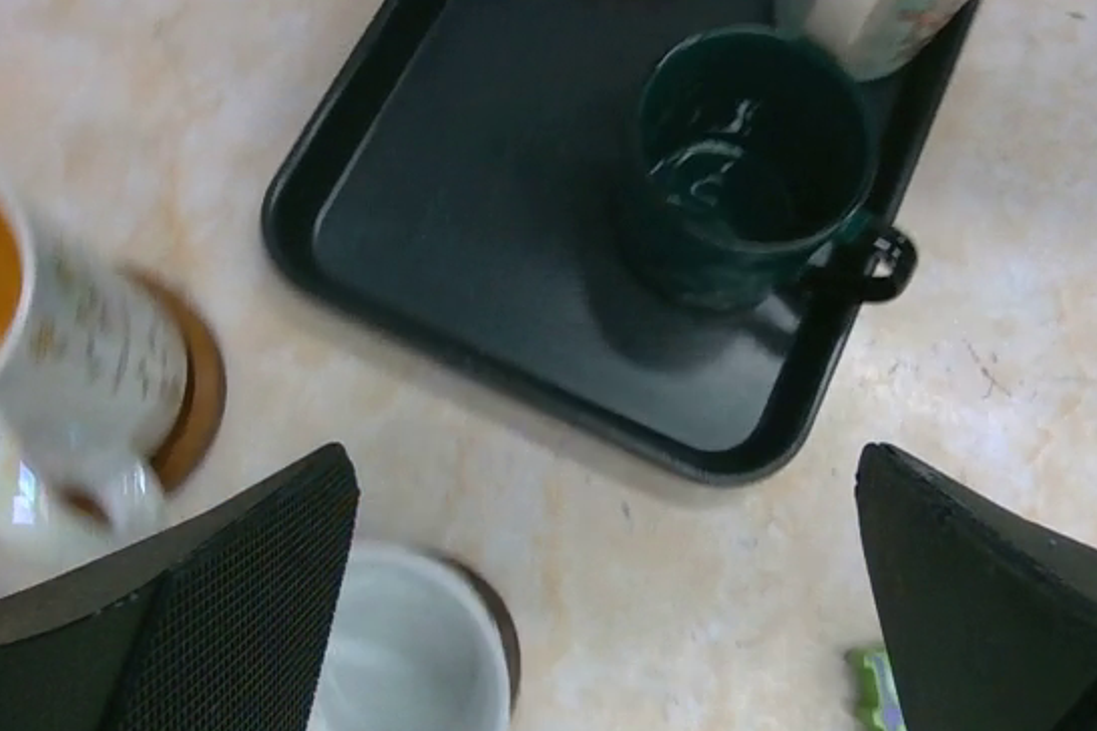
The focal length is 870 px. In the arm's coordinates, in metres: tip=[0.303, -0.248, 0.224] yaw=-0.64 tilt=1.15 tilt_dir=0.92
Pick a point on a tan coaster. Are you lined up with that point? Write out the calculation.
Tan coaster: at (185, 446)
Spot straight below the gripper: (584, 545)
Offset right in the image ~ -0.157 m
Offset up in the image ~ 0.035 m
Image right, in the arm's axes = (cos(yaw), sin(yaw)) = (cos(-0.64), sin(-0.64)) = (0.802, -0.597)
Image up, in the arm's axes = (-sin(yaw), cos(yaw)) = (0.597, 0.802)
Move = offset right * image right + offset up * image up = -0.157 * (0.802, -0.597) + 0.035 * (0.597, 0.802) = (-0.105, 0.122) m
Target = tip + move = (0.303, -0.248) + (-0.105, 0.122) = (0.198, -0.126) m
Distance to move = sqrt((-0.105)**2 + 0.122**2) = 0.161 m
Lined up (within 0.02 m)? 0.161 >= 0.02, so no
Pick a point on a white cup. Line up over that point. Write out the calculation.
White cup: at (410, 701)
Spot straight below the gripper: (584, 545)
Offset right in the image ~ -0.065 m
Offset up in the image ~ -0.060 m
Image right, in the arm's axes = (cos(yaw), sin(yaw)) = (cos(-0.64), sin(-0.64)) = (0.802, -0.597)
Image up, in the arm's axes = (-sin(yaw), cos(yaw)) = (0.597, 0.802)
Move = offset right * image right + offset up * image up = -0.065 * (0.802, -0.597) + (-0.060) * (0.597, 0.802) = (-0.088, -0.009) m
Target = tip + move = (0.303, -0.248) + (-0.088, -0.009) = (0.215, -0.257) m
Distance to move = sqrt((-0.088)**2 + (-0.009)**2) = 0.088 m
Lined up already (within 0.02 m)? 0.088 >= 0.02, so no
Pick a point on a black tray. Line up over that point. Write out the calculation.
Black tray: at (432, 223)
Spot straight below the gripper: (584, 545)
Offset right in the image ~ -0.068 m
Offset up in the image ~ 0.136 m
Image right, in the arm's axes = (cos(yaw), sin(yaw)) = (cos(-0.64), sin(-0.64)) = (0.802, -0.597)
Image up, in the arm's axes = (-sin(yaw), cos(yaw)) = (0.597, 0.802)
Move = offset right * image right + offset up * image up = -0.068 * (0.802, -0.597) + 0.136 * (0.597, 0.802) = (0.027, 0.150) m
Target = tip + move = (0.303, -0.248) + (0.027, 0.150) = (0.330, -0.098) m
Distance to move = sqrt(0.027**2 + 0.150**2) = 0.152 m
Lined up already (within 0.02 m)? 0.152 >= 0.02, so no
